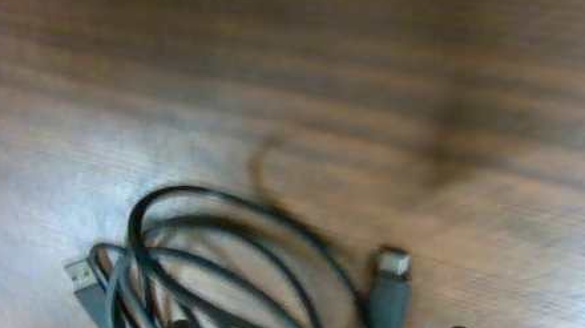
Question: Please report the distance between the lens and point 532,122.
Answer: 10.2 centimetres.

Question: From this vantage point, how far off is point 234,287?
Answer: 17.2 centimetres.

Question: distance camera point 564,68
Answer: 9.6 centimetres.

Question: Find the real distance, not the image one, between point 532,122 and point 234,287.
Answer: 12.3 centimetres.

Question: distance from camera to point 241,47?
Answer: 13.6 centimetres.

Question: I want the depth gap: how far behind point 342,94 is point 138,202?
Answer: 5.4 centimetres.

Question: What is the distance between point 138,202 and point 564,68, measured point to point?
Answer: 15.4 centimetres.

